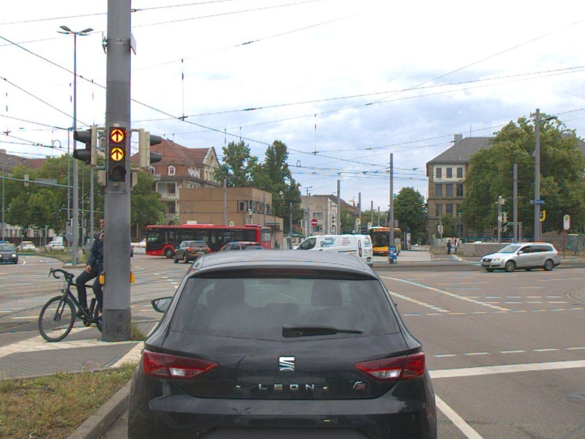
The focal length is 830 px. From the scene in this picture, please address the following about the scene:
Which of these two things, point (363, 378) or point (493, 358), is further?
point (493, 358)

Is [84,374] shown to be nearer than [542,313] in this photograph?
Yes

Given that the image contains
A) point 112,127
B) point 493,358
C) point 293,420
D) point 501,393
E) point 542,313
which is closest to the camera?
point 293,420

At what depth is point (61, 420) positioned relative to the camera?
6464mm

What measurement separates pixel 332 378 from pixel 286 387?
232 millimetres

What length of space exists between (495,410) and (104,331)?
699 cm

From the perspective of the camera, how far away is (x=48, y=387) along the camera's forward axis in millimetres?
8266

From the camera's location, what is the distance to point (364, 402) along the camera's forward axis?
4267 millimetres

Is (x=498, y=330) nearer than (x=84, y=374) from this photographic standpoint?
No

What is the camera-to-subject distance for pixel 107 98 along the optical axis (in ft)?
42.0

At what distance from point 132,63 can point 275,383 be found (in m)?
9.83

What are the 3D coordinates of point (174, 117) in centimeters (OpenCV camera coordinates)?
(-385, -317, 2725)

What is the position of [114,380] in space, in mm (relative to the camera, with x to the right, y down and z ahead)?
(-1822, 1567, 8469)

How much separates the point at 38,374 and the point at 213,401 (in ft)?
19.6

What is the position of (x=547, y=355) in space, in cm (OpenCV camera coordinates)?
(370, 188, 1205)

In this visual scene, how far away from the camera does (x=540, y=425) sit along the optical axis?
23.4ft

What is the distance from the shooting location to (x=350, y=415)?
13.3ft

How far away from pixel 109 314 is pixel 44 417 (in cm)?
618

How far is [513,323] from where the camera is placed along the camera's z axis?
17.5 metres

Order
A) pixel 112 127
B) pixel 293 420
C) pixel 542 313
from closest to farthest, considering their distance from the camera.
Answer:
pixel 293 420
pixel 112 127
pixel 542 313

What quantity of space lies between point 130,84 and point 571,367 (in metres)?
7.59

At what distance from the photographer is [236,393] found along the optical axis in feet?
13.6

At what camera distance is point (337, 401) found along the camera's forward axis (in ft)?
13.8
